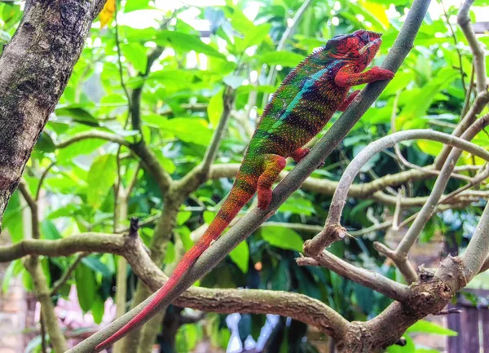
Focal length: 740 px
The camera is separated from the twig at (359, 275) by seventy-eight centimetres.
The z-distance from the camera to the surface at (18, 132) is sixty-five centimetres.
The surface at (418, 4) and the twig at (359, 275) sit about twenty-eight centimetres from each other.
The surface at (441, 296) has a depth from the camera of seventy-eight centimetres.
In this image, the depth of the surface at (418, 4) is roughly sixty-nine centimetres.
Along the camera's viewing axis, the surface at (149, 276) is eighty-seven centimetres out.
